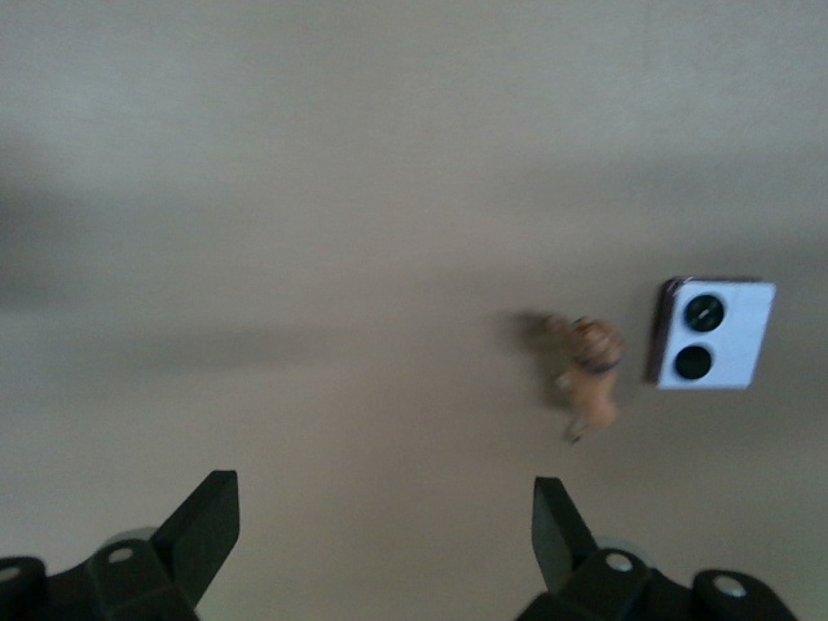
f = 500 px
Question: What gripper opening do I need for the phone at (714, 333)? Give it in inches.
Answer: 3.2 inches

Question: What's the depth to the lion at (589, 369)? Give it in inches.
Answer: 12.6 inches

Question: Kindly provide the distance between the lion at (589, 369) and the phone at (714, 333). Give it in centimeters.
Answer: 11.9 centimeters

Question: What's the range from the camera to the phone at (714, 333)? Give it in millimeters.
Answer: 366 millimeters

